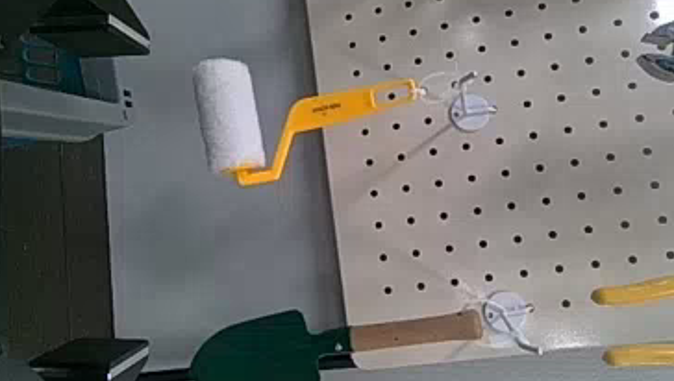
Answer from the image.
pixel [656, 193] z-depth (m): 0.322
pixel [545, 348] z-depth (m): 0.321
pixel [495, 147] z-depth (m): 0.348
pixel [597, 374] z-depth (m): 0.340
